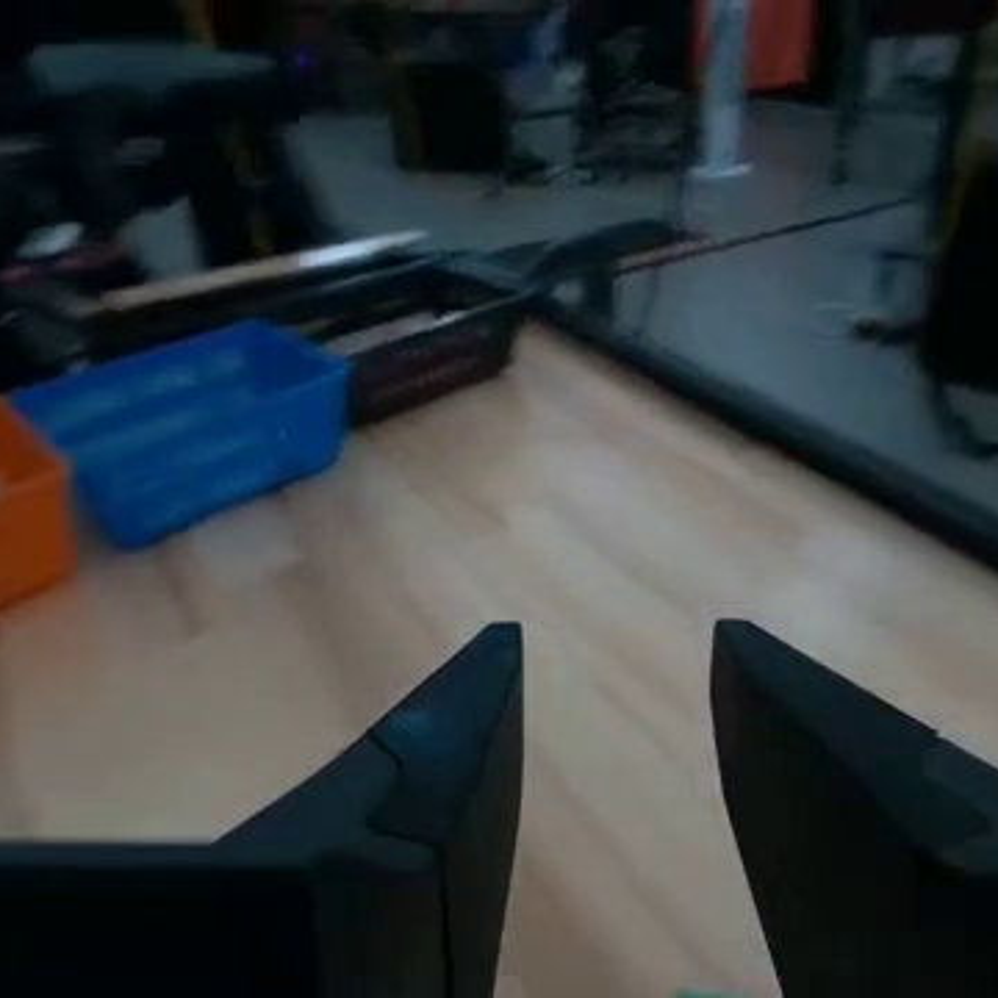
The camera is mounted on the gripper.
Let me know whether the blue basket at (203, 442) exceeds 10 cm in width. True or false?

True.

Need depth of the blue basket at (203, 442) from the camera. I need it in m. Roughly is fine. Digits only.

0.44

